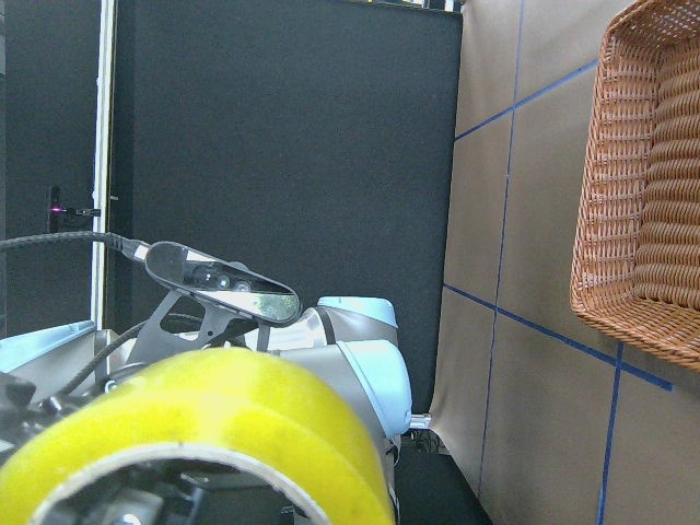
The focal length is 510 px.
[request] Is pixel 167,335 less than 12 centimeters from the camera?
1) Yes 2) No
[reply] 2
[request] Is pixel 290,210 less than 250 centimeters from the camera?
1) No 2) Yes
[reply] 2
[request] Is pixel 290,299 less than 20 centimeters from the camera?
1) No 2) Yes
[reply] 1
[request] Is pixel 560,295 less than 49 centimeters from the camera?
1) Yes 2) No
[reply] 2
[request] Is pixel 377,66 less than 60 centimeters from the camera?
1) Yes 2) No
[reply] 2
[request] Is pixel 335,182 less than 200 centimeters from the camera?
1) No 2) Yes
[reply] 2
